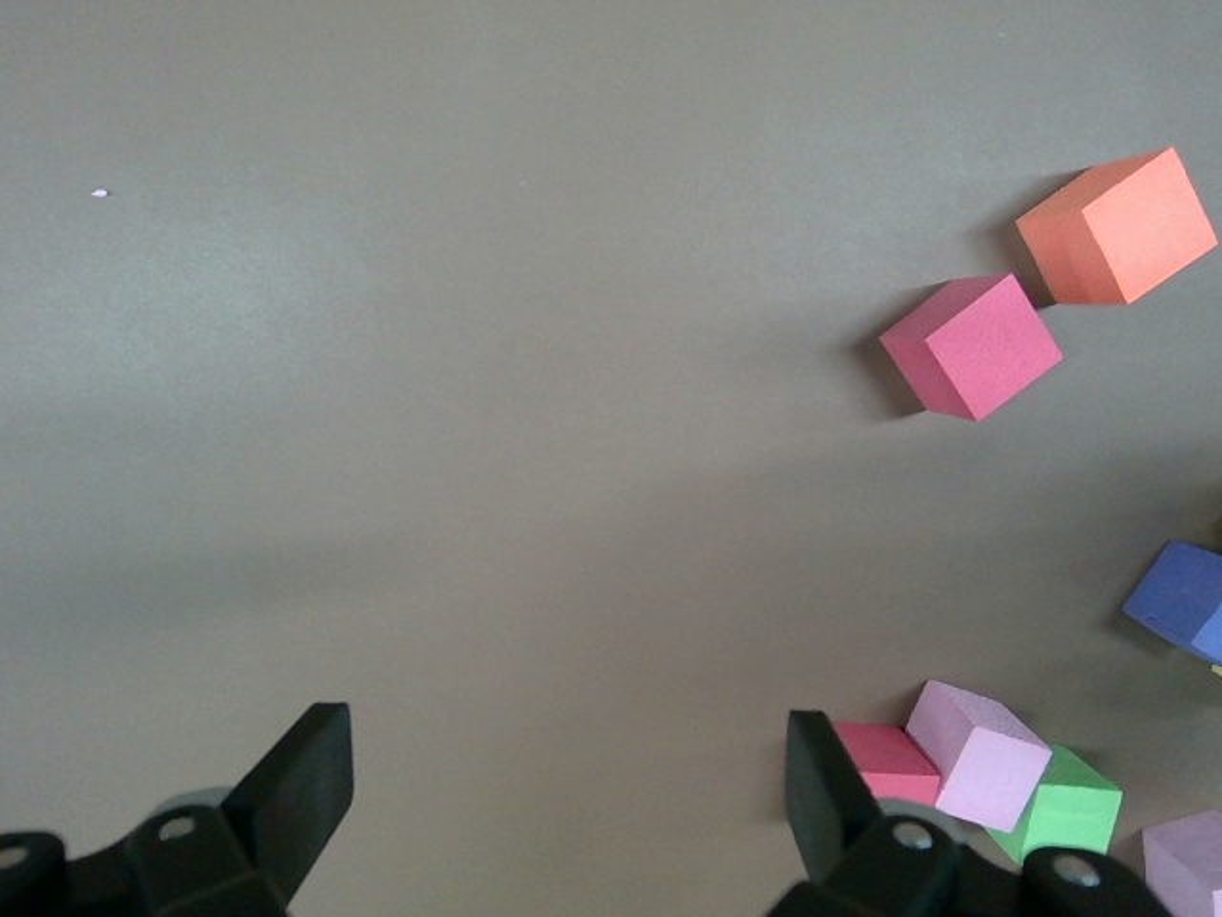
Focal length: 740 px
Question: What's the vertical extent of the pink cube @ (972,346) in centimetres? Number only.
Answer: 5.9

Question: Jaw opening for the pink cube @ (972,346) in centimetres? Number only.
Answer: 7.9

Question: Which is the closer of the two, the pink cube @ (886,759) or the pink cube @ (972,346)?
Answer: pink cube @ (972,346)

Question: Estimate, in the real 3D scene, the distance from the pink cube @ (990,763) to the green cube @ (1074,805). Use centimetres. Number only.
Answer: 7.1

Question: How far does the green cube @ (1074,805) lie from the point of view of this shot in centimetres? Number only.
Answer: 47.9

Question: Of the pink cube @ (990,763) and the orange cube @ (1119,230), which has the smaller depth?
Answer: orange cube

